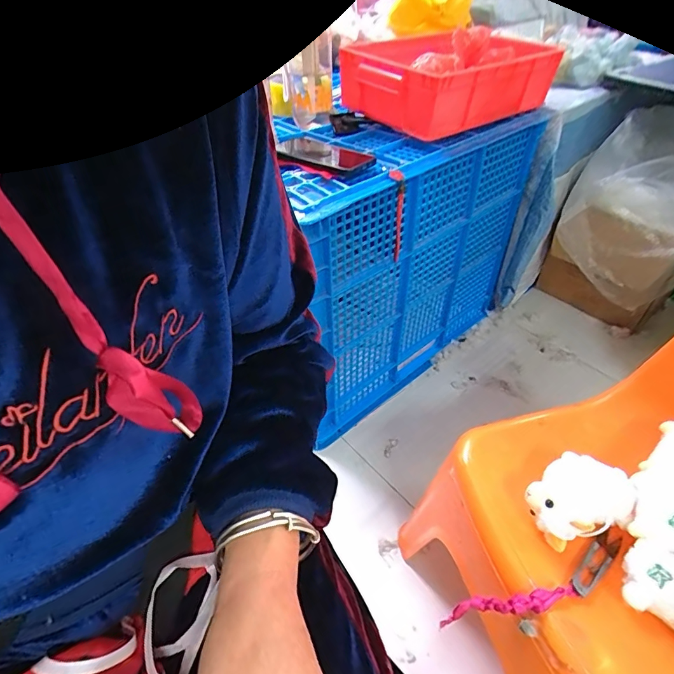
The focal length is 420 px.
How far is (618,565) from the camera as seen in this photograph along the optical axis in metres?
0.433

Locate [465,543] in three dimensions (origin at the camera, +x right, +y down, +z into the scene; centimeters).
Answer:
(15.0, 24.2, 49.5)

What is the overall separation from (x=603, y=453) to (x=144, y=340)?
54.4 cm

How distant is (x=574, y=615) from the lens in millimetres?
397

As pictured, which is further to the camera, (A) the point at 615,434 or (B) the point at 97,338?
(A) the point at 615,434

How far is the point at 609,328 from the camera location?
1.098 metres

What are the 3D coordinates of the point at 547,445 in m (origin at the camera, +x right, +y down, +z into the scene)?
(0.261, 0.134, 0.523)

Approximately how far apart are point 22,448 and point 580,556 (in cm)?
49.6

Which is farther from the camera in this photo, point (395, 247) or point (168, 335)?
point (395, 247)

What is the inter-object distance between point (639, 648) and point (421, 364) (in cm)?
69.0

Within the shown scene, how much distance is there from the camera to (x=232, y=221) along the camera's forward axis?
25.7 cm

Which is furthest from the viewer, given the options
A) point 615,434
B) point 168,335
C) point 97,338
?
point 615,434

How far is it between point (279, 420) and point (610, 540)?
0.405m

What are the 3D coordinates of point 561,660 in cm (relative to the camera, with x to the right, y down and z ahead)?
(19.7, 28.5, 37.2)

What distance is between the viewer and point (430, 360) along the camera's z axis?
1035mm

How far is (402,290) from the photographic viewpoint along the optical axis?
79.4 centimetres

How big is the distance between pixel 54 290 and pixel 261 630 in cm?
19.2

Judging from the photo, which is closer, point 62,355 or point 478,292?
point 62,355

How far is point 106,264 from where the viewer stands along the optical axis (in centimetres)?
20.9

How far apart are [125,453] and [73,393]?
54 millimetres

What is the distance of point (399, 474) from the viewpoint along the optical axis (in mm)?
842

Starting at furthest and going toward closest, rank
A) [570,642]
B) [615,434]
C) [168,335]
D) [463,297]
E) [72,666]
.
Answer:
[463,297] > [615,434] > [570,642] > [72,666] > [168,335]

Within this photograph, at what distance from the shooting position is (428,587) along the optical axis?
70.2 centimetres
